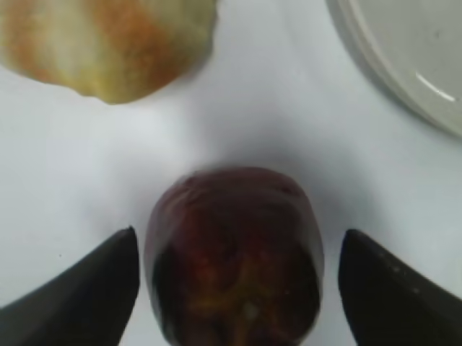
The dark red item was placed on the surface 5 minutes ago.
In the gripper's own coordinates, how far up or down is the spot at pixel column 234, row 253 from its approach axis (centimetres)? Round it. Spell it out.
Up: two centimetres.

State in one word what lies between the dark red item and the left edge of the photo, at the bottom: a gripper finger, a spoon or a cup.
Finger

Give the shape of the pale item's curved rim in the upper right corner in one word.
Round

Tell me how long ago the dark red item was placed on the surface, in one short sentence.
It was placed there 5 minutes ago.

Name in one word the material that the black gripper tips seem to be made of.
Plastic

